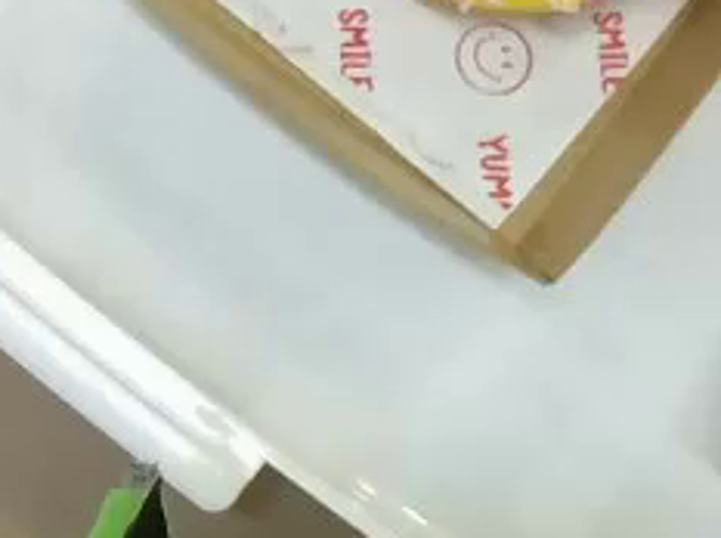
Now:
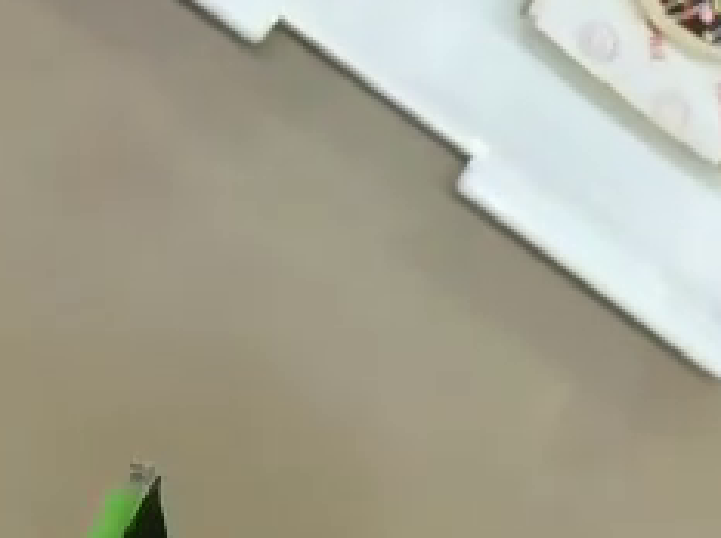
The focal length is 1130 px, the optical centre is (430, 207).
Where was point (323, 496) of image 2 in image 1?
out of view
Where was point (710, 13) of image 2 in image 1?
out of view
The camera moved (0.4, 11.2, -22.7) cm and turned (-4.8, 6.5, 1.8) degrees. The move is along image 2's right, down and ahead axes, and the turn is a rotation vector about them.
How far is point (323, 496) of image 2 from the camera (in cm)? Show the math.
Match in image 1: out of view, so can't triangulate
Depth by eye ≈ 46.3 cm
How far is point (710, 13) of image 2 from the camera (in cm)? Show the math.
Match in image 1: out of view, so can't triangulate
Depth by eye ≈ 47.0 cm
